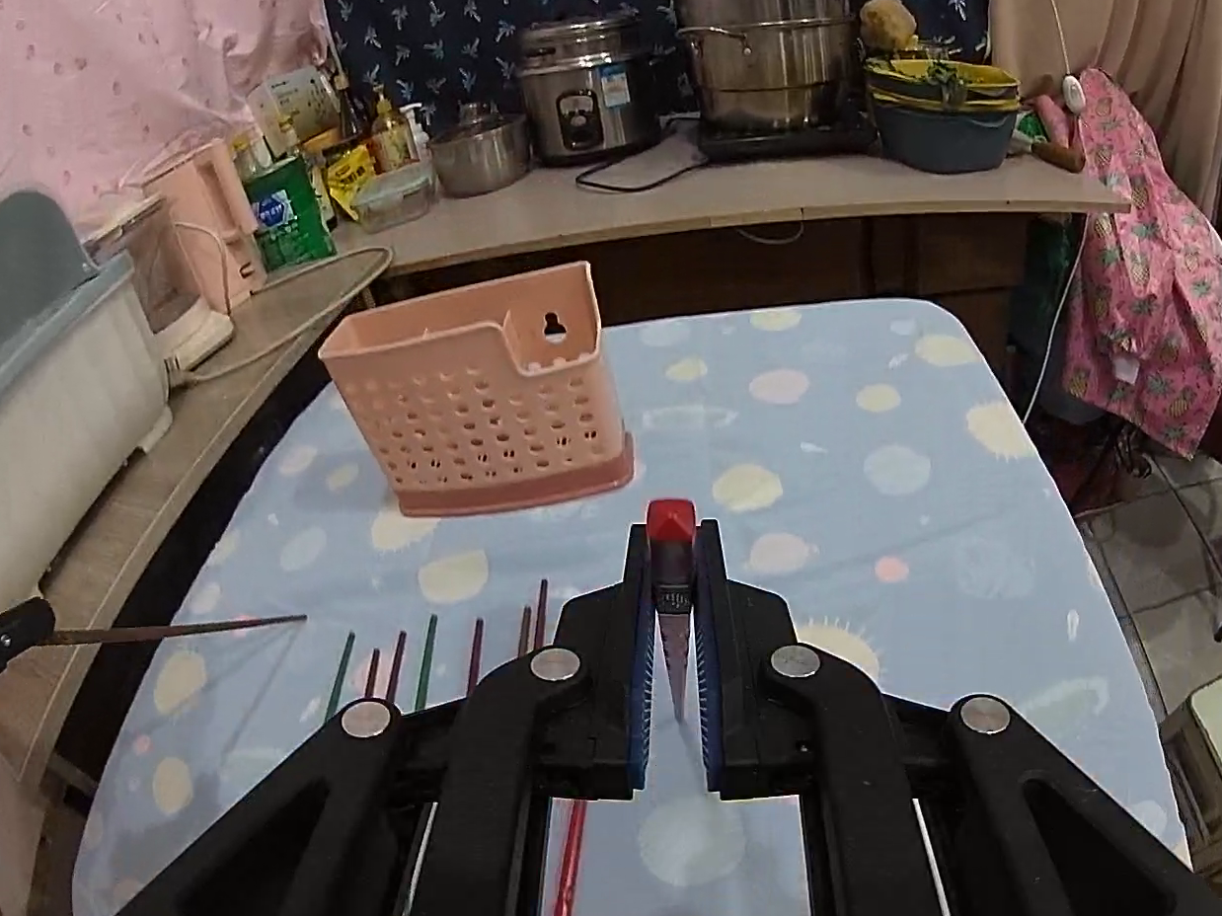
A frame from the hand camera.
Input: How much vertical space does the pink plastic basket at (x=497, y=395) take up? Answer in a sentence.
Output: It stands 14 cm high.
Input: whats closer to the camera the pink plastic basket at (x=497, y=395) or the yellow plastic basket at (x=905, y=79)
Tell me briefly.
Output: Should be the pink plastic basket.
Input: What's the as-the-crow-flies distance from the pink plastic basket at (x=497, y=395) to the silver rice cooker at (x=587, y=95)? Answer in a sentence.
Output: I get 75 cm.
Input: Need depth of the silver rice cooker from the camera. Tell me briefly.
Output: Approximately 93 cm.
